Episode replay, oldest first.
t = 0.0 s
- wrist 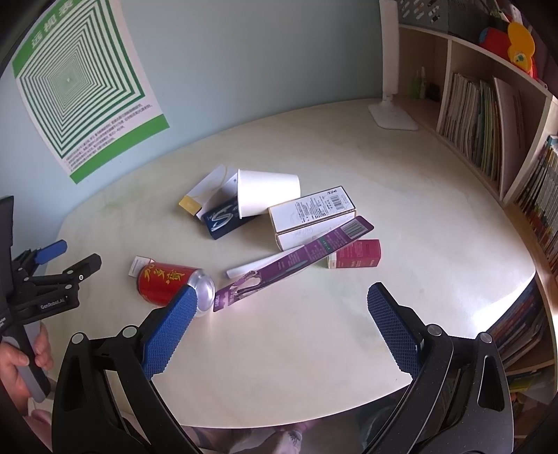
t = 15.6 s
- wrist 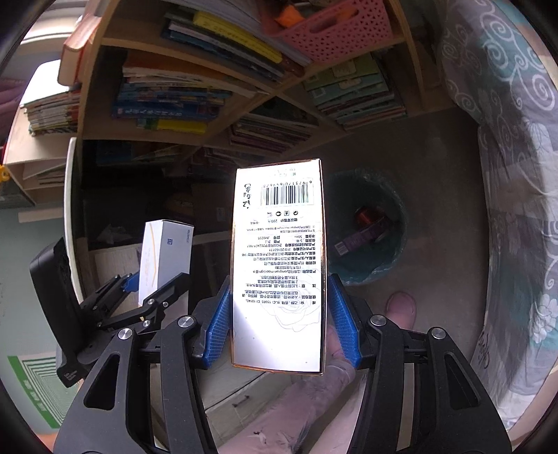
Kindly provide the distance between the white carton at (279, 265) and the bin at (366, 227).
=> 52.1 centimetres
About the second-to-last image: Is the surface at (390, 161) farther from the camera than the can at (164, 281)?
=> yes
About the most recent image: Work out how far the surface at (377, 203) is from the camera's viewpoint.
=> 56.0 centimetres
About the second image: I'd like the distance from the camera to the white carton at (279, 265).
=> 10.3 centimetres
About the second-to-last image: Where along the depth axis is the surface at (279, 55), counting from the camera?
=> 44.7 centimetres
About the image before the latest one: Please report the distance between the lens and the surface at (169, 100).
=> 46.7 centimetres
